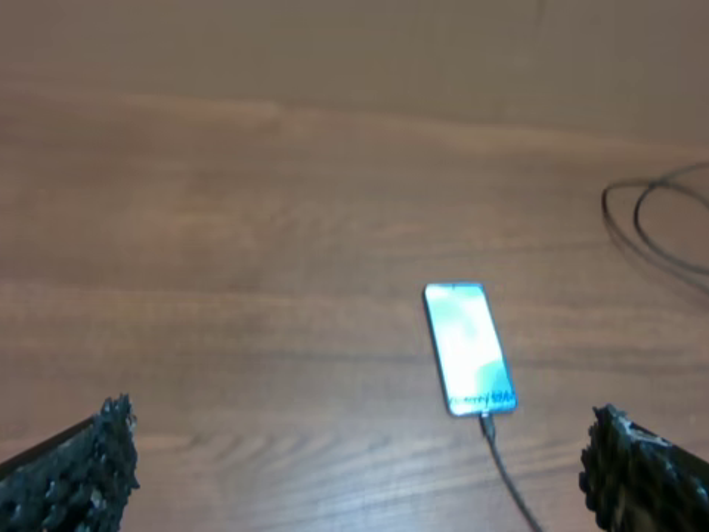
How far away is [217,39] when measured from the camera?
0.70 metres

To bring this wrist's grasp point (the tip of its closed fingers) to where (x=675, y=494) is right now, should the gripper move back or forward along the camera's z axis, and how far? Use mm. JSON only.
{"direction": "back", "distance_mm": 24}

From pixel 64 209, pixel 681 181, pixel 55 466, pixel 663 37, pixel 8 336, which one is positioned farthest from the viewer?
pixel 681 181

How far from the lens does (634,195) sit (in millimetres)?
738

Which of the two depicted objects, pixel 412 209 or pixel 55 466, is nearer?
pixel 55 466

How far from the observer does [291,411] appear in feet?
1.56

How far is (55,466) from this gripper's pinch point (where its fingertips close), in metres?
0.05

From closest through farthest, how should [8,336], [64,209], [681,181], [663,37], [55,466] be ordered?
[55,466] < [8,336] < [64,209] < [663,37] < [681,181]

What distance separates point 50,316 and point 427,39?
2.004 ft

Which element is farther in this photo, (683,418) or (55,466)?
(683,418)

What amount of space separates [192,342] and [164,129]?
1.177ft

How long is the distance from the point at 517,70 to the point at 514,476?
1.952ft

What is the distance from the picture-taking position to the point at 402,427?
1.567ft

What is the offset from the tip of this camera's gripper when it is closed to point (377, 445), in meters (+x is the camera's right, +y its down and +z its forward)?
(0.021, 0.140, 0.369)

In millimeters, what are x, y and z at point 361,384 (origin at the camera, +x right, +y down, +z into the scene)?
(7, 124, 500)

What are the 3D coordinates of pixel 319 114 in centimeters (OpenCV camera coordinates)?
(-5.5, -24.2, 77.0)

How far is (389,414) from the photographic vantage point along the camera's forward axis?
48.4 centimetres

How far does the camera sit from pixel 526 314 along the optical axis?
578mm

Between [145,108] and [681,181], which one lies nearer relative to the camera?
[145,108]

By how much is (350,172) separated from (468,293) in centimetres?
25.2

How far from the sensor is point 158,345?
502mm

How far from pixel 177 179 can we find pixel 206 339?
0.821ft

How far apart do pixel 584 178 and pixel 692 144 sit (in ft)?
0.91

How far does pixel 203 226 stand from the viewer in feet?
1.98

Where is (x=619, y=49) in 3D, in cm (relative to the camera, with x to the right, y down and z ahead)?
(40.7, -33.2, 72.1)

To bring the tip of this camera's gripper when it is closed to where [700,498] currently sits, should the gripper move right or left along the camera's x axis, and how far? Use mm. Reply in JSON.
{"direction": "right", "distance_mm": 47}

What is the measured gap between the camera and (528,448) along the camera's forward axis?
18.81 inches
